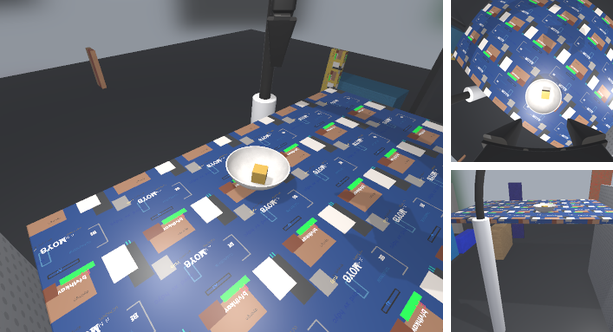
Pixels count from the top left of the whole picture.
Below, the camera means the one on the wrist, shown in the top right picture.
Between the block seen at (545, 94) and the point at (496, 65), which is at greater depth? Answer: the point at (496, 65)
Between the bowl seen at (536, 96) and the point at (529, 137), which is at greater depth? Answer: the point at (529, 137)
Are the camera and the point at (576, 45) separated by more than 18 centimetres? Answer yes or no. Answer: yes
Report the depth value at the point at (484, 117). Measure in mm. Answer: 1464 millimetres
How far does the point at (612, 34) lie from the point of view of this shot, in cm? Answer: 35.1 centimetres
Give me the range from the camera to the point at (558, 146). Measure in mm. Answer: 434 millimetres
